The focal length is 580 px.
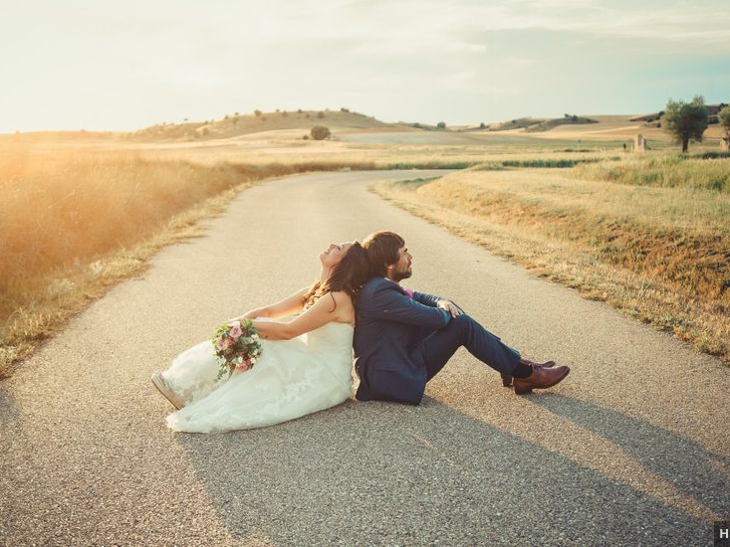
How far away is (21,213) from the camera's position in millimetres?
10424

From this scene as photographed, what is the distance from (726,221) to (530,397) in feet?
26.7

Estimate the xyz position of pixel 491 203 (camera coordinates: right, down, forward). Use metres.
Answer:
(4.04, -2.24, 18.34)

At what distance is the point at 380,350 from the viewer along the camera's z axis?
4.67 meters

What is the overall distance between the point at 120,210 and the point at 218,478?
12054mm

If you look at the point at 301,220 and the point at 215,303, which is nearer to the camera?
the point at 215,303

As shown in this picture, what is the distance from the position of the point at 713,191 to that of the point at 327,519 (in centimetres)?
1486

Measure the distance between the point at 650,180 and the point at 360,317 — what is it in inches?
642

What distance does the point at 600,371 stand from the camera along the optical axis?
209 inches

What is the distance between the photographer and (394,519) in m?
3.16

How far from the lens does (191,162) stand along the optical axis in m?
29.0

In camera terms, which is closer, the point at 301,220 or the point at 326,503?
the point at 326,503

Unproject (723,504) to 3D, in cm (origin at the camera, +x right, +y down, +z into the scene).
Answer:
(202, 131, 322)

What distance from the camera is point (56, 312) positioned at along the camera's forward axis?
703cm

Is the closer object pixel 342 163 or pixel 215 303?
pixel 215 303

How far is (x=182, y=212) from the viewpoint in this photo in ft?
58.2

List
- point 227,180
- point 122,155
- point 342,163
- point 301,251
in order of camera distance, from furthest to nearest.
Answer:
point 342,163 → point 227,180 → point 122,155 → point 301,251

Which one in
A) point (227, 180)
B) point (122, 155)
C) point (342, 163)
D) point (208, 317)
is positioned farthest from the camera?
point (342, 163)

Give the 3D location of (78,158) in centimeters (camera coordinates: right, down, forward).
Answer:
(-900, -361, 1826)

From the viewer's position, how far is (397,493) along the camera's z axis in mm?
3406

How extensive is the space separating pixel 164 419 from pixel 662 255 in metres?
8.96

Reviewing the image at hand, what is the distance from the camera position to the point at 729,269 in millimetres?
8822

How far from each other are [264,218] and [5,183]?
6.73m
